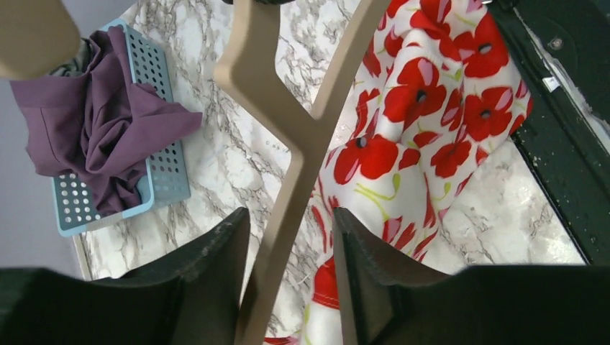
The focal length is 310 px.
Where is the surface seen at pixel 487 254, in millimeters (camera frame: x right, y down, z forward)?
(202, 88, 348)

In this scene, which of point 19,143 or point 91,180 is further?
point 19,143

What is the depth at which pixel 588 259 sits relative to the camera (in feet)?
1.036

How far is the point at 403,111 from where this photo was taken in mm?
225

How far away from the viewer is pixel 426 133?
0.862ft

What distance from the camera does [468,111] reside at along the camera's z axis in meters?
0.305

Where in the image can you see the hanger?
(288, 136)

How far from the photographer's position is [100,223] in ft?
1.500

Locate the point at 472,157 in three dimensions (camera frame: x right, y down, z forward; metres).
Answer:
(0.179, -0.020, 0.338)

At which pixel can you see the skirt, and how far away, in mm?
(431, 108), 249 mm

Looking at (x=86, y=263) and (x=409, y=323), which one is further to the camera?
(x=86, y=263)

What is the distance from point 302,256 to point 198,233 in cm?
18.0

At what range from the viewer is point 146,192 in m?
0.529

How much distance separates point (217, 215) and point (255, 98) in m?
0.420

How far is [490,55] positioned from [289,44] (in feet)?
0.900

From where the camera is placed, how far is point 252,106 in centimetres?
8.9

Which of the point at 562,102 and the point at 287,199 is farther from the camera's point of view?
the point at 562,102

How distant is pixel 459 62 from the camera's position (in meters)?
0.255

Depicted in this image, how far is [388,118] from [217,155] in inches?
12.98
